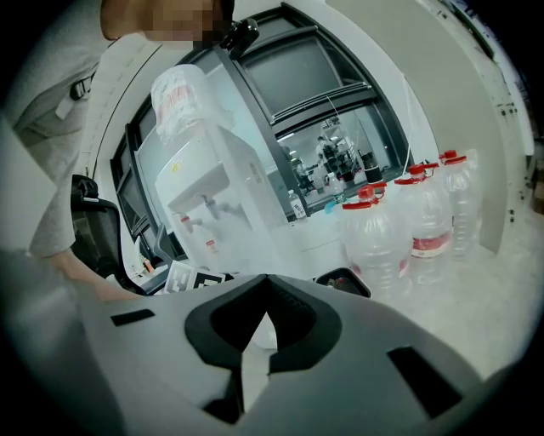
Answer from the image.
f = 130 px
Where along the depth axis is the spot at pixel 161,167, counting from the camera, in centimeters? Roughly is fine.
114
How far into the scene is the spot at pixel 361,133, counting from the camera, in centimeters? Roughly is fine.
100
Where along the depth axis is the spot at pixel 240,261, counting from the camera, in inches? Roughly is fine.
14
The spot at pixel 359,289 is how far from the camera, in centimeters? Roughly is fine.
40
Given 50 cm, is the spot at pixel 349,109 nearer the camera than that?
no
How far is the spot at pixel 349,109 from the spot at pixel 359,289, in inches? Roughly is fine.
46
